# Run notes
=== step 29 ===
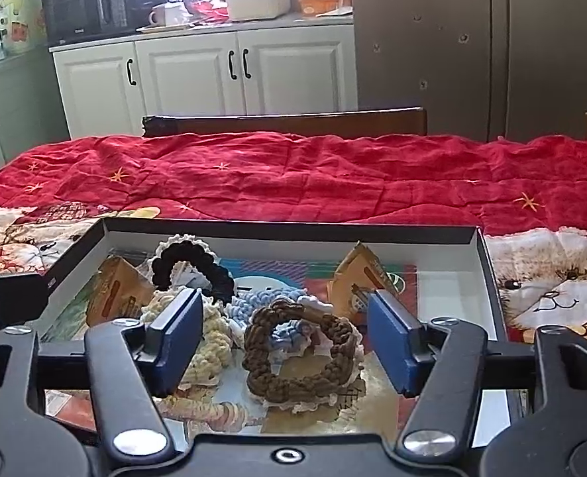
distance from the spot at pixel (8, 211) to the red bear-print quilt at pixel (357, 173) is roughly 421 millimetres
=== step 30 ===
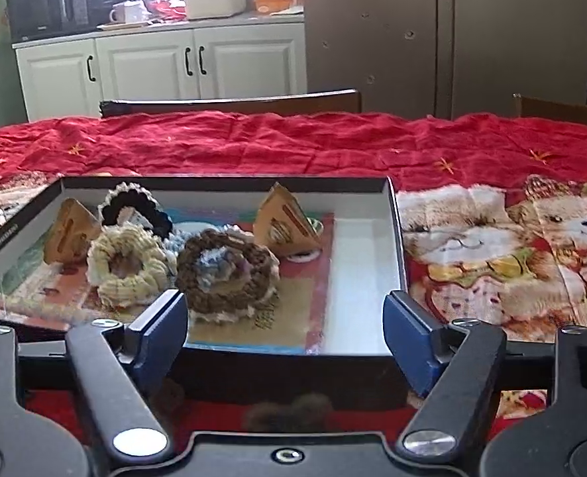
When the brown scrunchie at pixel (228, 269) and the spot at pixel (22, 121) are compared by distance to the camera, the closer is the brown scrunchie at pixel (228, 269).
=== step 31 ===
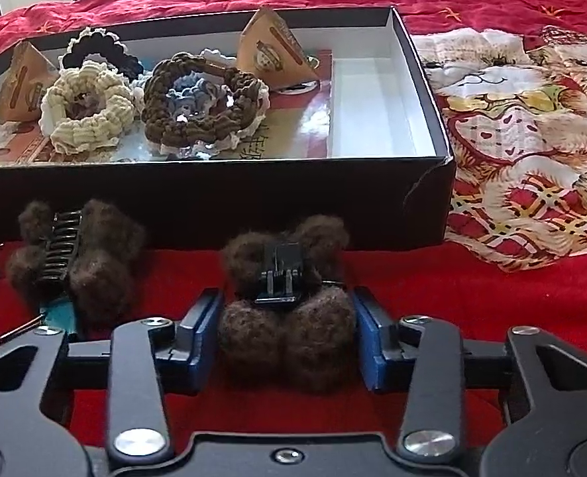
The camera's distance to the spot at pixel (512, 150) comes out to 239 millimetres.
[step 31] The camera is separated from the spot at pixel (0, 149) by 275 millimetres.
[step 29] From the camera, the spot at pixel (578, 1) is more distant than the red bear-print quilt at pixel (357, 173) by 568 millimetres.
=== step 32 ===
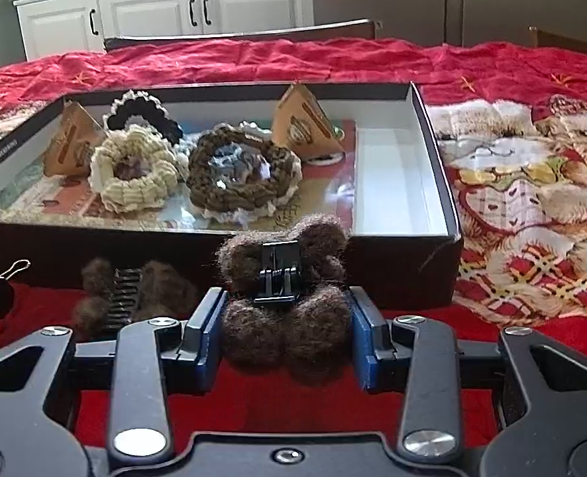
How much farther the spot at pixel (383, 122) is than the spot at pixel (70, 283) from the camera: 145 millimetres.
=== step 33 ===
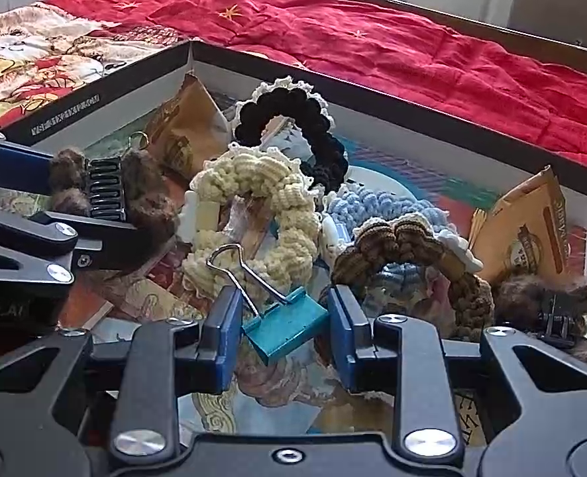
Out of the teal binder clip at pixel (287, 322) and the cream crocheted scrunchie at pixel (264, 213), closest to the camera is the teal binder clip.
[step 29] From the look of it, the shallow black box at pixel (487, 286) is 311 millimetres from the camera.
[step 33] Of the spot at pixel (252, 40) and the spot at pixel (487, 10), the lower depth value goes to the spot at pixel (252, 40).
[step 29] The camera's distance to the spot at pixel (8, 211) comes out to 532 millimetres.
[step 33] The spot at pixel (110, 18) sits 445 millimetres from the camera.
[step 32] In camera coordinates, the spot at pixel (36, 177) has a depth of 348 millimetres.
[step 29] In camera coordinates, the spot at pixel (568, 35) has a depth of 1162 millimetres.
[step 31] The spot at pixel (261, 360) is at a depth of 143 millimetres.
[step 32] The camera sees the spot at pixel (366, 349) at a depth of 103 millimetres.
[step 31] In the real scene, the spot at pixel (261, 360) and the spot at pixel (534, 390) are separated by 90 millimetres, point to point.
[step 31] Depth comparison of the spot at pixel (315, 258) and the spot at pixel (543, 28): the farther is the spot at pixel (543, 28).
